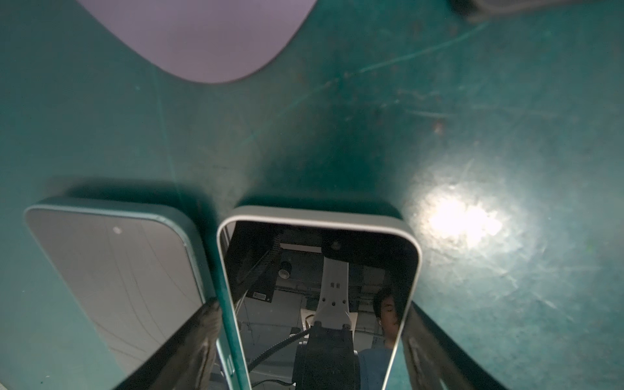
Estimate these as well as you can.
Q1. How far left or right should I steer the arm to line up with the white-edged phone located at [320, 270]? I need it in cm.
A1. 0.6 to the right

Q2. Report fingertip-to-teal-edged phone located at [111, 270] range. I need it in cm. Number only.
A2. 8.7

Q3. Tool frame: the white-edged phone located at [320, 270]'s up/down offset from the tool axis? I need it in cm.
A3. 2.2 up

